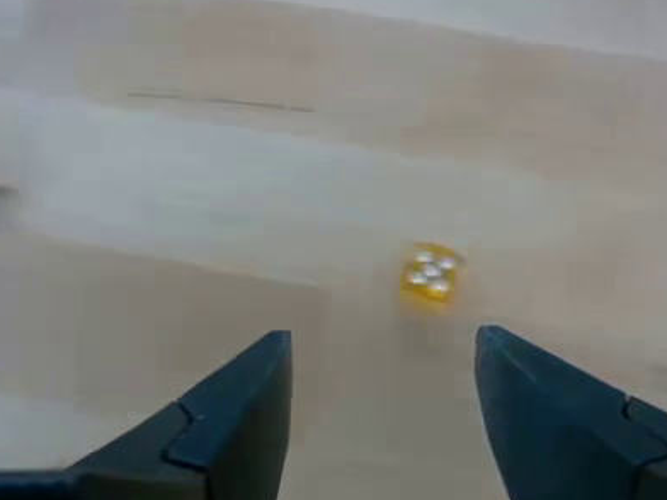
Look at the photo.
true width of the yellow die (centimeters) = 1.5
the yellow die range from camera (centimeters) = 15.5
